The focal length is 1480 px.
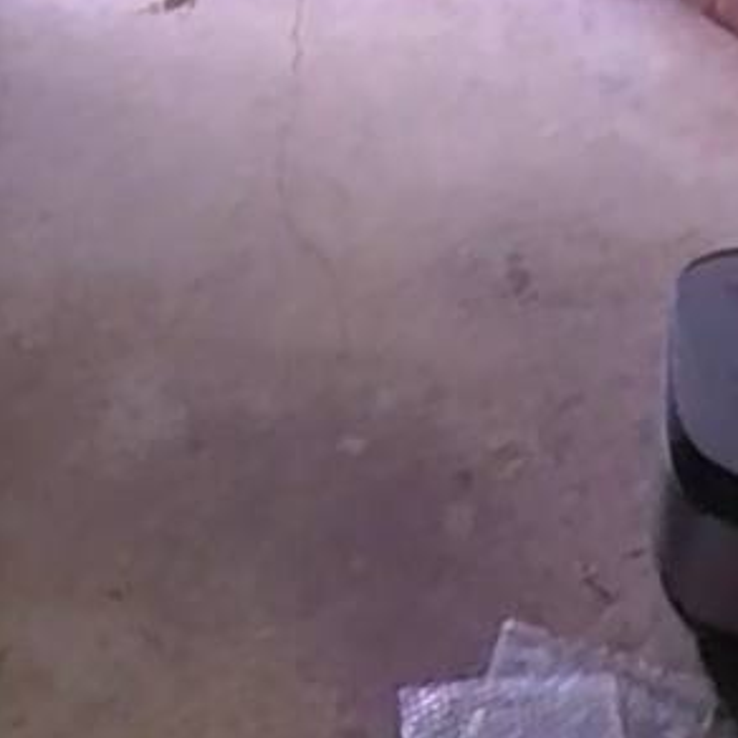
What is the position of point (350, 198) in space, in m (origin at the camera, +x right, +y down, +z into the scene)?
(-0.023, -0.207, 1.784)

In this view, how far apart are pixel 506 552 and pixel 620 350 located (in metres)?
0.291

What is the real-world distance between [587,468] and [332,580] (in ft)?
0.854

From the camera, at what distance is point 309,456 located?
146.5 cm

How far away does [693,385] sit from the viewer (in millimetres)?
1191

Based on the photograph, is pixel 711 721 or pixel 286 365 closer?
pixel 711 721

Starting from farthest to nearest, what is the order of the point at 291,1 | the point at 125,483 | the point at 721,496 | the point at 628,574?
1. the point at 291,1
2. the point at 125,483
3. the point at 628,574
4. the point at 721,496

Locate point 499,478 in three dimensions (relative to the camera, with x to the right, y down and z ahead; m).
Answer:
(0.123, 0.103, 1.413)

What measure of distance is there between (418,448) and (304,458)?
0.113 m

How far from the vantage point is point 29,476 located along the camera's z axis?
4.884ft

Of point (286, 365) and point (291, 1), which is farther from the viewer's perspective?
point (291, 1)

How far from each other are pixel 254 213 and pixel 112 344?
283 mm

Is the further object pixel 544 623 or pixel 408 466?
pixel 408 466

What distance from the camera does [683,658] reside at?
124.0 cm

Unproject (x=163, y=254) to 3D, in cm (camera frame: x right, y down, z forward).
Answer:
(-24.1, -13.4, 172.2)

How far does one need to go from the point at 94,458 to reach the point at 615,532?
20.29 inches

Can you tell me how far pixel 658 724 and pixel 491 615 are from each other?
6.59 inches

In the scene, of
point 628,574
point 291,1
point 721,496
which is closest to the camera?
point 721,496

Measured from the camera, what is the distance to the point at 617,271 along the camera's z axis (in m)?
1.649

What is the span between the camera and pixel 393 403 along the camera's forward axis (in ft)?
4.982

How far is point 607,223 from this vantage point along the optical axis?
172.0cm

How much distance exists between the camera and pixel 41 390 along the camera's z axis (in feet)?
5.117

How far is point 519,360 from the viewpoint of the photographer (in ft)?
5.092
